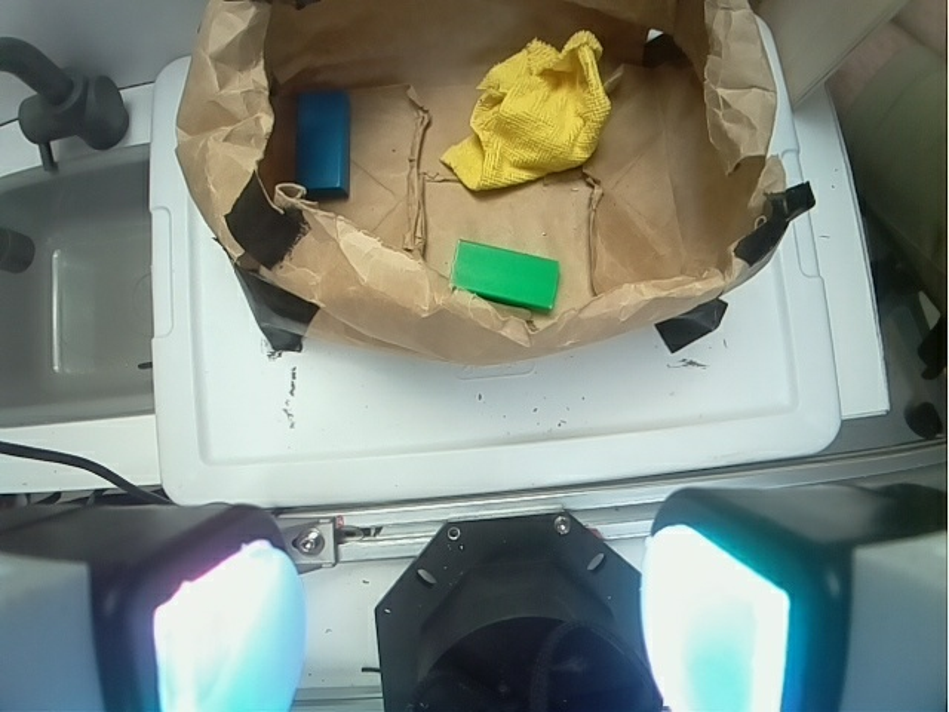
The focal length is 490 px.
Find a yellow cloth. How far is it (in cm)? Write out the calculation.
Position in the image: (541, 110)
Endpoints: (514, 56), (533, 180)
Size in pixels = sqrt((533 - 514)^2 + (180 - 56)^2) = 125 px
True size: about 6.9 cm
Depth = focal length * true size / size in pixels = 490 * 6.9 / 125 = 27.0 cm
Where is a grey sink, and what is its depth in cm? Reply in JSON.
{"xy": [73, 282], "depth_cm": 37.7}
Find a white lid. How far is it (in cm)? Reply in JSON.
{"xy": [488, 423], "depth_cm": 28.3}
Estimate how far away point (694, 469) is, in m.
0.278
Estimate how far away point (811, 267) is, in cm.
28.5
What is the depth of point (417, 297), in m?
0.167
